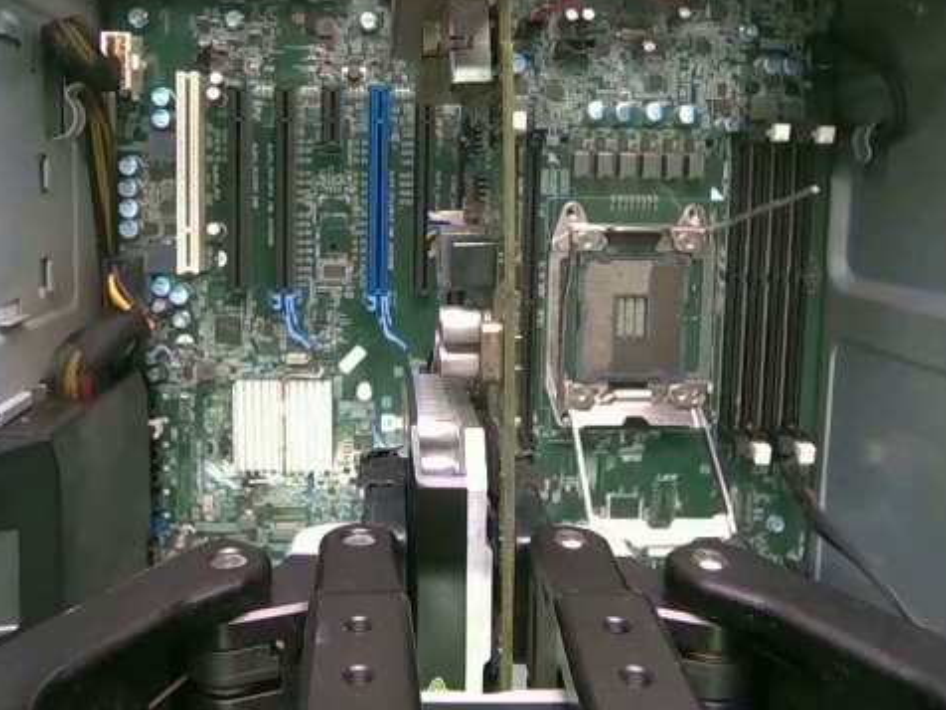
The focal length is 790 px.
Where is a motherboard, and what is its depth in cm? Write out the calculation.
Location: (299, 185)
Opposite edges: (126, 250), (821, 257)
Apparent size = sqrt((821 - 126)^2 + (257 - 250)^2) = 695 px
Physical size ≈ 31.6 cm
Depth = focal length * physical size / apparent size = 790 * 31.6 / 695 = 35.9 cm
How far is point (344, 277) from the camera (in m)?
0.35
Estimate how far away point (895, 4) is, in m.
0.31
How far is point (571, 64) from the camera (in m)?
0.35
